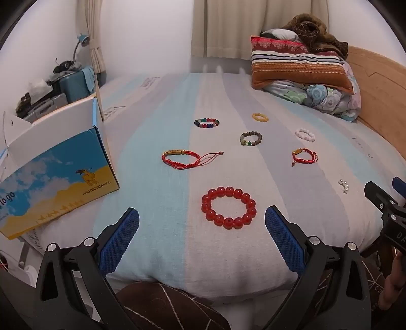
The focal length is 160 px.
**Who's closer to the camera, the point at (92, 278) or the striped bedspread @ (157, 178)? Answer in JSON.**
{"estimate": "point at (92, 278)"}

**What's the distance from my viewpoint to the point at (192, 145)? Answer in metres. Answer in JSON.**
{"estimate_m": 0.340}

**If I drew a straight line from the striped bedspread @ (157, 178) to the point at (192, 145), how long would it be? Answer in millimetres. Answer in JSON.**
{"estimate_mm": 117}

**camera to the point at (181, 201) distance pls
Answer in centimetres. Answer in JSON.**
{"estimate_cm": 22.9}

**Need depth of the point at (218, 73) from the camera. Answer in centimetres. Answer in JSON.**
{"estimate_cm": 110.6}

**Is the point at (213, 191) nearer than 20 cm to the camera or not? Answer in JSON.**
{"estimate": false}

